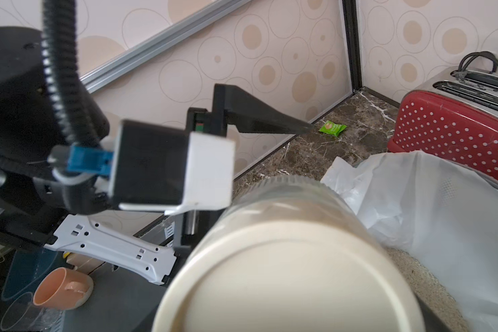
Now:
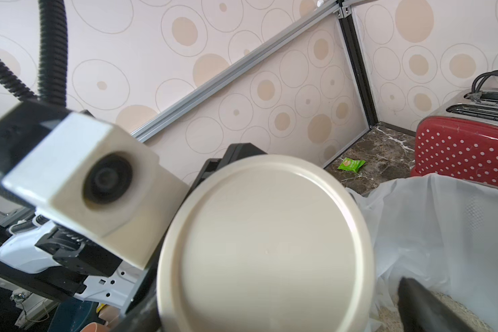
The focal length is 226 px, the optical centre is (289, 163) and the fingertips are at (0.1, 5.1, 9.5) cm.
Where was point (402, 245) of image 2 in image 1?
[381, 212]
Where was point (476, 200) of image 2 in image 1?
[453, 178]
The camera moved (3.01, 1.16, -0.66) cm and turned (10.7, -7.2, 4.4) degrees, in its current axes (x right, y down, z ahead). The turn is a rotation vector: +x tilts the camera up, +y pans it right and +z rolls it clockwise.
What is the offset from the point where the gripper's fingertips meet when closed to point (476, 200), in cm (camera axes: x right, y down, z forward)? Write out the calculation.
Match in image 1: (453, 178)
Lens distortion: small
Corrected for the turn = (453, 178) rotated by (-10.7, 7.2, -4.4) degrees = (509, 210)
Parallax in x = 509 − 476 = 33 px
Pixels from centre = 509 − 289 = 220 px
Depth = (focal length × move right − pixels from centre × move ahead) / parallax = (226 × 3.01 − 220 × (-0.66)) / 33 = (680.26 − (-145.2)) / 33 = 825.46 / 33 = 25.0 cm
Right of the camera ≈ 20.7 cm
Down from the camera ≈ 3.8 cm
From the fingertips = (right, down, depth) − fingertips = (20.7, 3.8, 25.0) − (0.1, 5.1, 9.5) = (20.6, -1.3, 15.5) cm
If I closed now, would that point be between the fingertips? no
